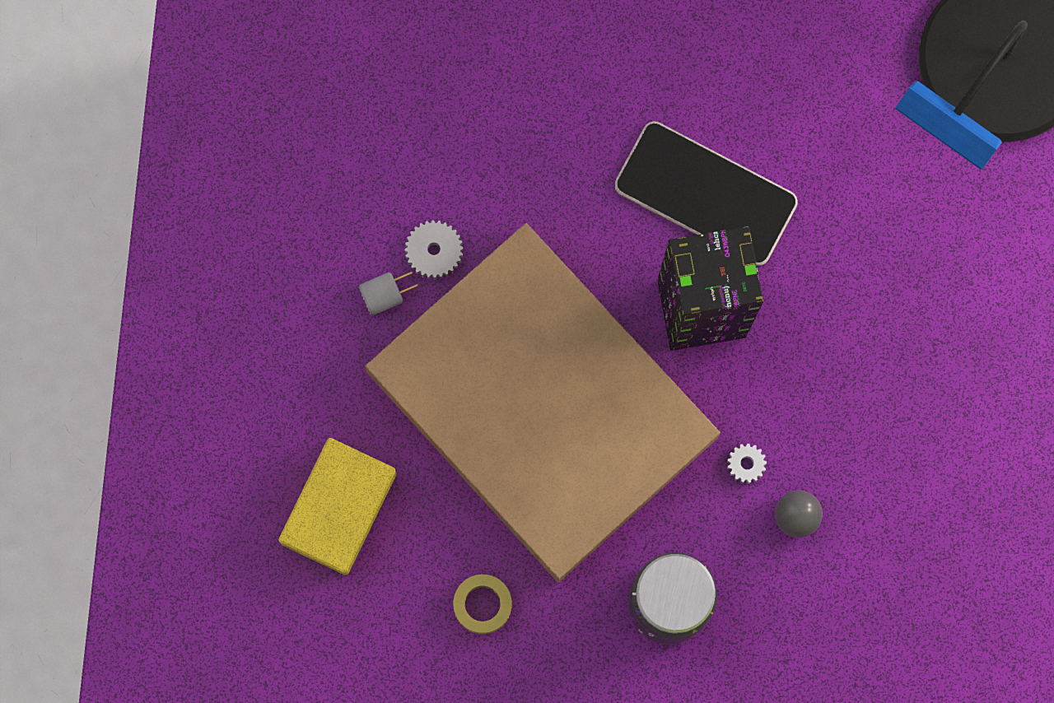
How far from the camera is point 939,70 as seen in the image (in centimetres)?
290.8

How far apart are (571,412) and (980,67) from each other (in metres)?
0.499

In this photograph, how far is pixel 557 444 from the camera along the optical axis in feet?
9.273

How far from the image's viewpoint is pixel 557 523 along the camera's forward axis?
9.237 feet

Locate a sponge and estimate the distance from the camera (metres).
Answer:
(338,506), 2.821 metres

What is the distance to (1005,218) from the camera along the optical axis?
114.40 inches

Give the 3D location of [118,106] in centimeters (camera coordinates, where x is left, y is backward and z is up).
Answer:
(49.3, -381.0, 29.5)

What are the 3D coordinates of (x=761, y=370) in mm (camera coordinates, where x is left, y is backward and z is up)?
(-214, -2881, -18)

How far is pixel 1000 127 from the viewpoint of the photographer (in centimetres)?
290.1

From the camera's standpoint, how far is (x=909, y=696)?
2836 millimetres

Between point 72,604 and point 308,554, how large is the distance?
38.16 inches

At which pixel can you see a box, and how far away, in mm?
[542,402], 2832 mm

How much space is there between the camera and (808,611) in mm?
2847

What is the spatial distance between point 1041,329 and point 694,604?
0.434 m

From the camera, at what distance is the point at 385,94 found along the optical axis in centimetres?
291.8

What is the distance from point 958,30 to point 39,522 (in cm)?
136.5
